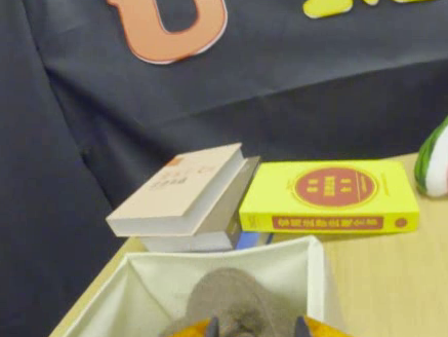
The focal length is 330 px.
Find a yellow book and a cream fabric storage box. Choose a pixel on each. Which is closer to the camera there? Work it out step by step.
Yellow book: at (343, 196), depth ≈ 51.3 cm
Cream fabric storage box: at (138, 301), depth ≈ 31.0 cm
Comparison: 31.0 < 51.3
Answer: cream fabric storage box
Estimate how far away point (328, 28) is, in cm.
70.4
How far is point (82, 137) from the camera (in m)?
0.93
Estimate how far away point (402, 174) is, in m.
0.55
